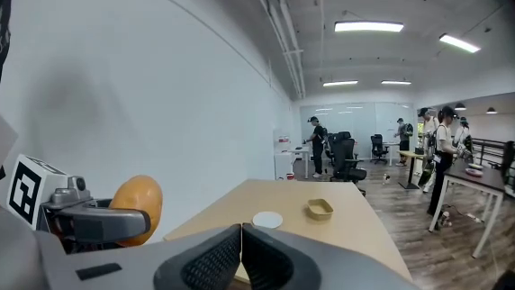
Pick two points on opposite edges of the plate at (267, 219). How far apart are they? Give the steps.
Actual size ≈ 15.8 cm
Edges: (251, 219), (283, 219)
Apparent size = 283 − 251 = 32 px
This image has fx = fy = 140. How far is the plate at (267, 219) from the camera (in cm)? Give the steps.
Depth = focal length × actual size / apparent size = 140 × 15.8 / 32 = 69.1 cm
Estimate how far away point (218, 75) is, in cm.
95.2
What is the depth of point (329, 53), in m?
3.044
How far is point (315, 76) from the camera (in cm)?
440.5
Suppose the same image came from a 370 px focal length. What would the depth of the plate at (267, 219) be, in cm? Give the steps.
Depth = focal length × actual size / apparent size = 370 × 15.8 / 32 = 182.7 cm
